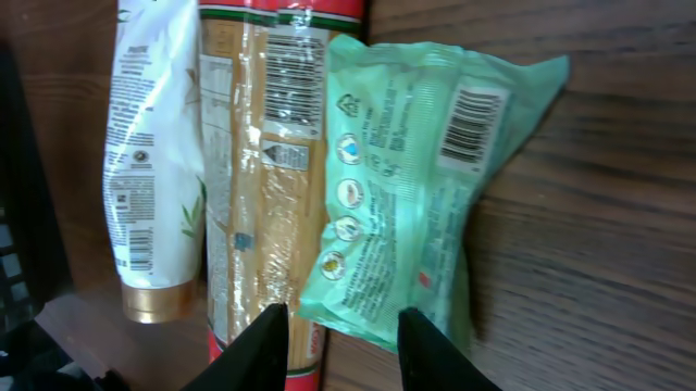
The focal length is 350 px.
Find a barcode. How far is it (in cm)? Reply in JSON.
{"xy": [138, 235], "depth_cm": 21.6}
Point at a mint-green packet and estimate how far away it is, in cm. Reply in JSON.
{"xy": [436, 108], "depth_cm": 11.9}
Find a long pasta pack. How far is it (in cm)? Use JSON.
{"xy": [266, 36], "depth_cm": 14.5}
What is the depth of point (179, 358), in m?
0.327
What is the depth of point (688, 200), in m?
0.106
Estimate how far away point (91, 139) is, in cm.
33.3
